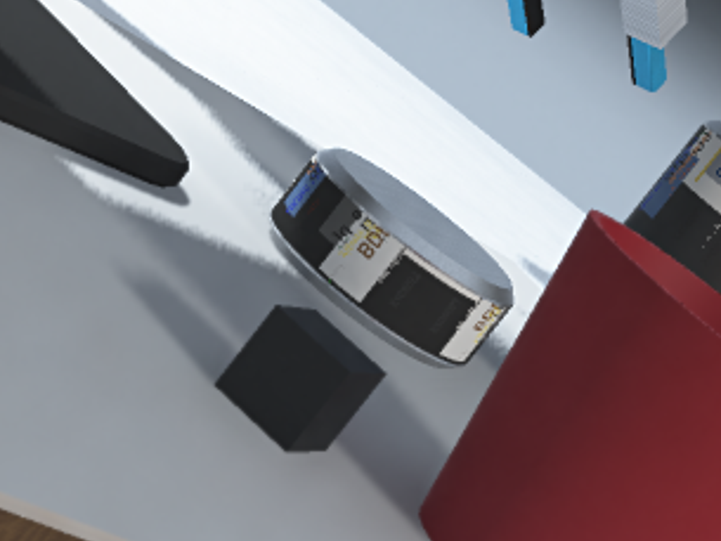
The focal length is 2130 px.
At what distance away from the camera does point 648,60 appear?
102.1 cm

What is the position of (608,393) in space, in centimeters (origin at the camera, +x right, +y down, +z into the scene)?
(5.9, 2.9, 50.9)

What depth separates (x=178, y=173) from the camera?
672mm

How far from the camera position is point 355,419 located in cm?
59.2

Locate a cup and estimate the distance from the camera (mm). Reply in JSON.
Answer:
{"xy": [627, 450], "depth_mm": 509}

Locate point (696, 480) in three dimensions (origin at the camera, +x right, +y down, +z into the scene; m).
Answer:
(0.080, 0.050, 0.509)

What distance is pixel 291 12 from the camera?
52.39 inches

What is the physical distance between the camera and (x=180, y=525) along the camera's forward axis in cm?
43.3

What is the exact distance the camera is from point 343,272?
0.691 m

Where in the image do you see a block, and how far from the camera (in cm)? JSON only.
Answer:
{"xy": [299, 379], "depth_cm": 52.2}

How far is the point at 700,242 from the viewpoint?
741mm

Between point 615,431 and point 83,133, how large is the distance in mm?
204

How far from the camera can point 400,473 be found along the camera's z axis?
57.5cm

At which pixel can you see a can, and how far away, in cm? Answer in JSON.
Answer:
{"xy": [391, 258], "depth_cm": 68.7}
